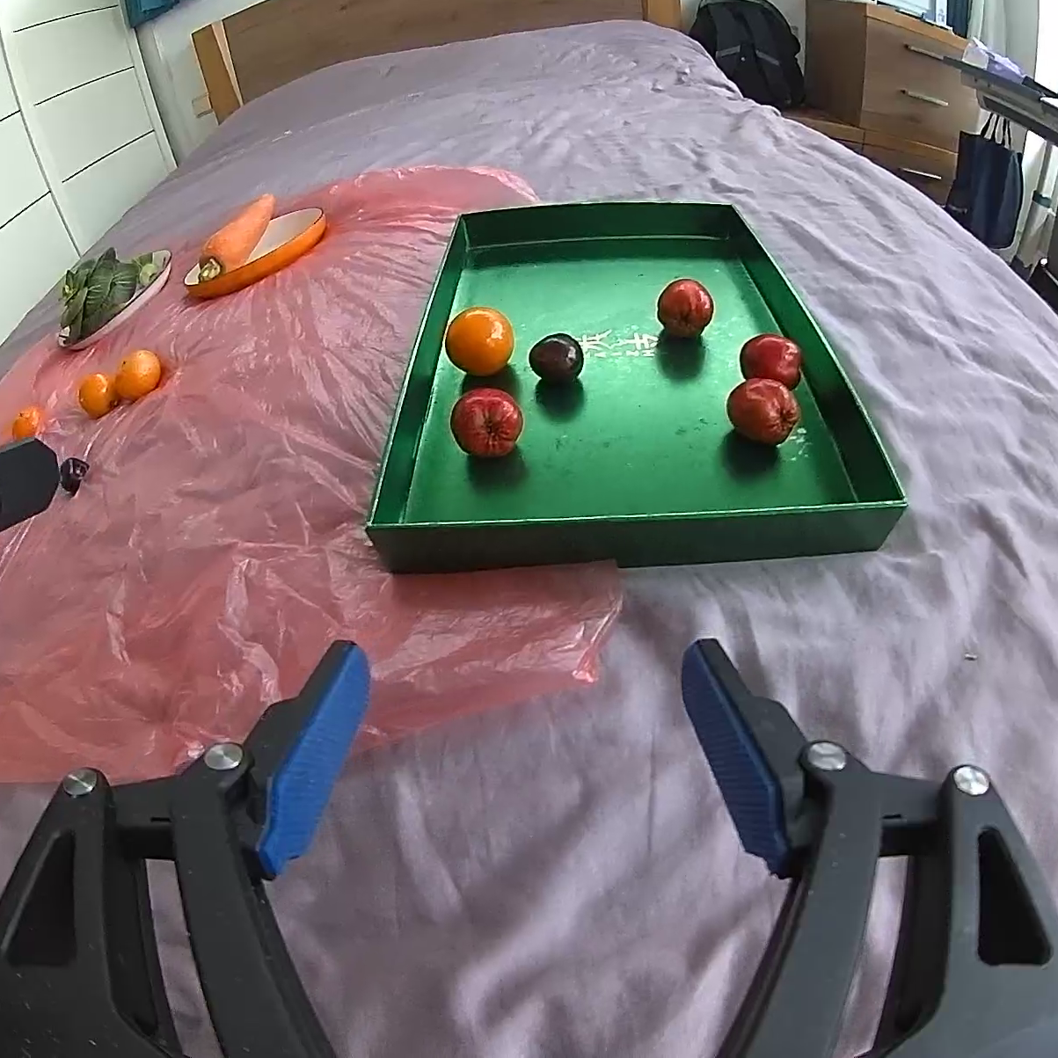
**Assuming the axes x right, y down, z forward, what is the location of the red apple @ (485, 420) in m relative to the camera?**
(-0.017, -0.038, 0.241)

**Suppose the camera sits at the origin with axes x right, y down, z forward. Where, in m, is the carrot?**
(-0.302, -0.268, 0.454)

